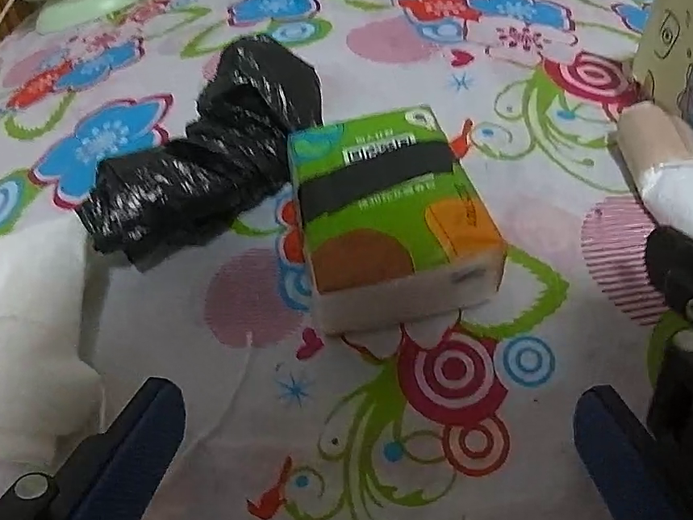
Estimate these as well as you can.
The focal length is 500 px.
The estimated width of the box seen at (402, 238) is 0.051 meters.
Looking at the black plastic bag seen at (155, 202) and the box seen at (402, 238), what sits nearer the lens is the box.
